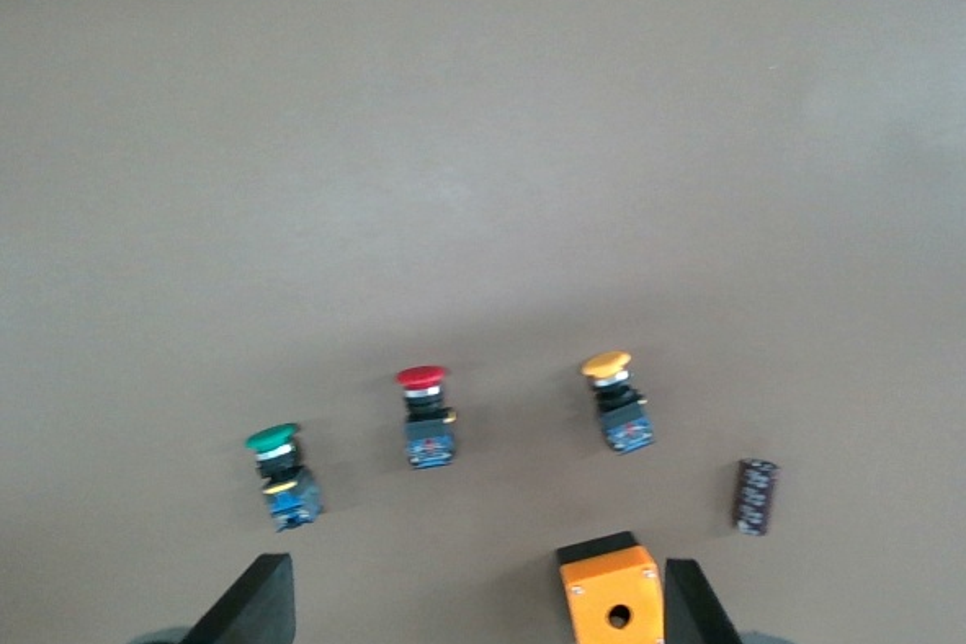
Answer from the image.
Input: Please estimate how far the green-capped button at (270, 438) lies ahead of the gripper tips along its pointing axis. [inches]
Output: Measured along the approach axis, the fingertips are short of the green-capped button at (270, 438) by 12.8 inches.
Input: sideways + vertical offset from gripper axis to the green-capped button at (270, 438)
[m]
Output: The in-plane displacement from the gripper axis to the green-capped button at (270, 438) amounts to 0.186 metres left and 0.052 metres down.
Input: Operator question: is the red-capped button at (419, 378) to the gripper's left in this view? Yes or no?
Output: Yes
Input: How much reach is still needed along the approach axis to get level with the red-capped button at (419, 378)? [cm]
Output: Along the tool axis, the red-capped button at (419, 378) sits beyond the tool tip by 33.7 centimetres.
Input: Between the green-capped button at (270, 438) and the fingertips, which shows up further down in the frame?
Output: The fingertips are further down in the frame.
